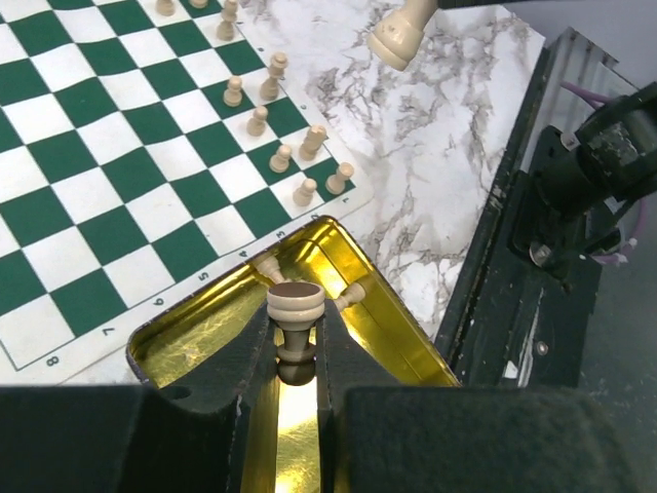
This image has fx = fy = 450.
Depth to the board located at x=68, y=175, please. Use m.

0.327 metres

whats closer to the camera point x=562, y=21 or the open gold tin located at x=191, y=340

the open gold tin located at x=191, y=340

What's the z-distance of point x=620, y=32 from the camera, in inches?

24.8 inches

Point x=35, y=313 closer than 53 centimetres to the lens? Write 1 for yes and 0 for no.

1

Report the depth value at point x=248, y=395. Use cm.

7.0 centimetres

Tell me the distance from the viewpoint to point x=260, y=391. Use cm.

7.5 centimetres

